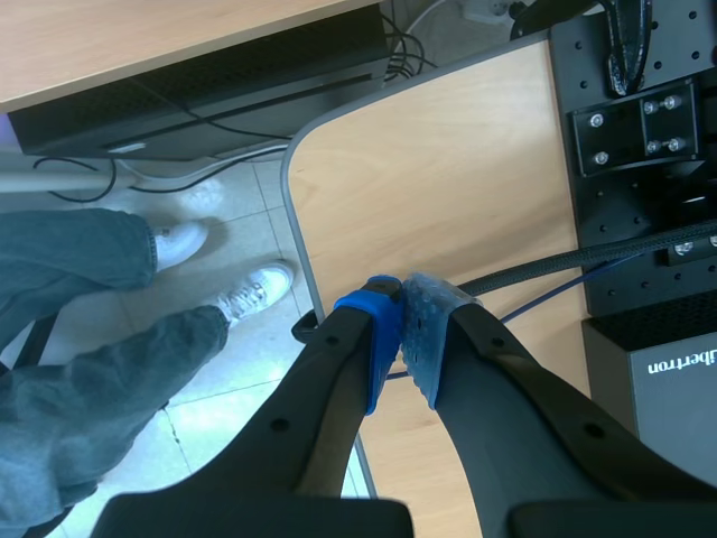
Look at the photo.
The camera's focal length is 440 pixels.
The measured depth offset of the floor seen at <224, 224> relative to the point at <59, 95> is 27.9 in.
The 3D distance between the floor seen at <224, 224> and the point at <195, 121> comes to 20.4 in.
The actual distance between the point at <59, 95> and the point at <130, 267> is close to 25.2 in.
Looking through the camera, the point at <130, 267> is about 38.0 in away.
